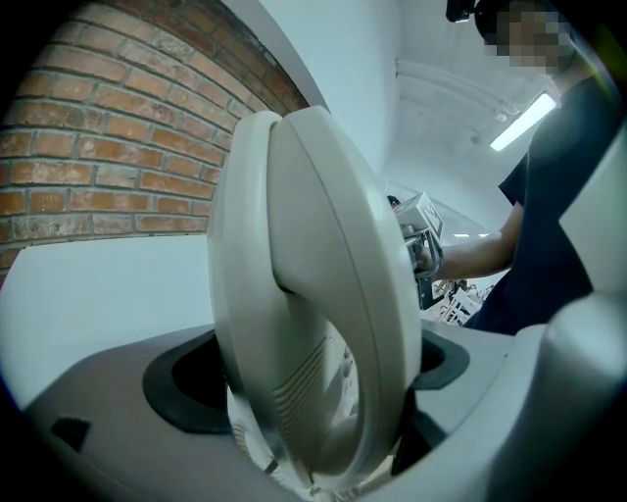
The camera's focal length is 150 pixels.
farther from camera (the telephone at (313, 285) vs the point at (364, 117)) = The point at (364, 117).
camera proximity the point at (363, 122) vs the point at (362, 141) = The point at (363, 122).
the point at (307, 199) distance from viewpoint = 6.4 centimetres.
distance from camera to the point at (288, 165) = 6.7 centimetres.
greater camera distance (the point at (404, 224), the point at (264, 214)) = The point at (404, 224).
